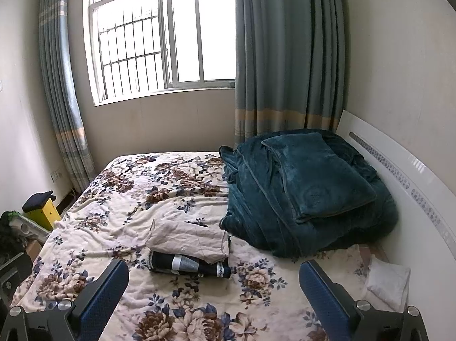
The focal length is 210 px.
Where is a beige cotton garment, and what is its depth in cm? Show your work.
Position in the image: (206, 244)
Edge pixels: (149, 231), (228, 249)
Apparent size = √((228 − 149)² + (249 − 231)²) = 81 px
Actual size ≈ 31.7 cm
Distance from the camera = focal length × actual size / apparent size = 210 × 31.7 / 81 = 82.2 cm
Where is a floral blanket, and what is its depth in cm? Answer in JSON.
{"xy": [245, 340], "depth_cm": 53.7}
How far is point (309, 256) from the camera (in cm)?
77.6
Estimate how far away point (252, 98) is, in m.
1.410
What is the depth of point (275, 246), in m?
0.775
